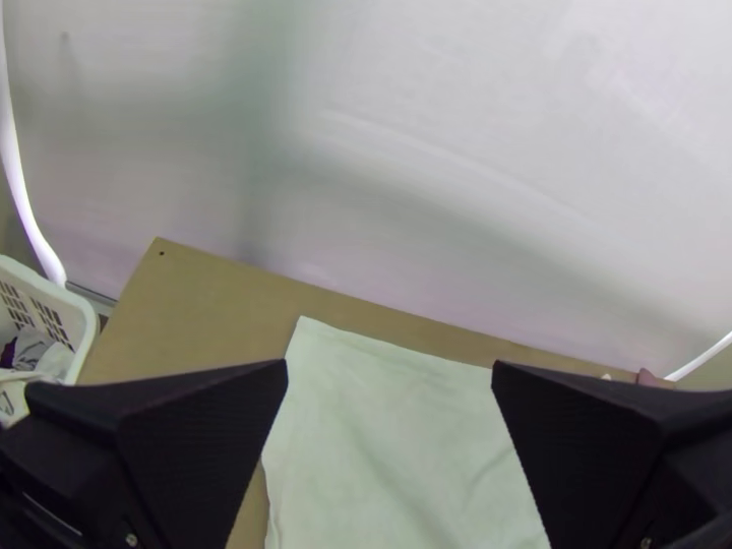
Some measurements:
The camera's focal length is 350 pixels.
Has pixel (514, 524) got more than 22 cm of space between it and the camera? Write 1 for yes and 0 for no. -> 1
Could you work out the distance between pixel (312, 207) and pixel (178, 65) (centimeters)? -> 26.6 cm
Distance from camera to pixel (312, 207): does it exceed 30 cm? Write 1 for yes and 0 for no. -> 1
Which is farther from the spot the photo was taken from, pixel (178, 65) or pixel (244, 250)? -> pixel (244, 250)
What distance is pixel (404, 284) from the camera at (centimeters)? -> 57.1 cm
